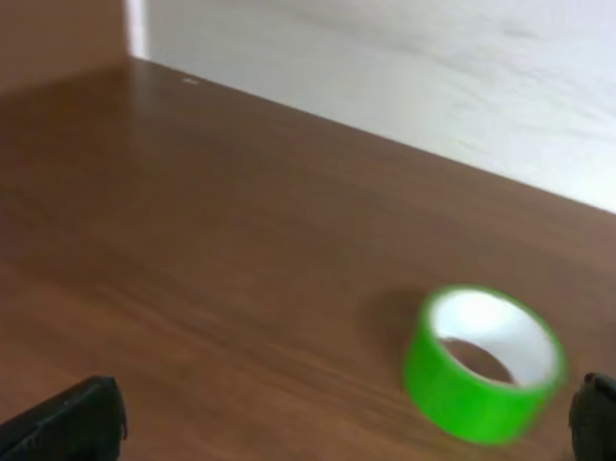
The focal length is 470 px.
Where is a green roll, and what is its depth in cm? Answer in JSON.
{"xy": [483, 408], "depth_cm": 26.3}
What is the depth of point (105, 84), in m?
0.604
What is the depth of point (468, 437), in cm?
28.0
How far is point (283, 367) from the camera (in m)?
0.299
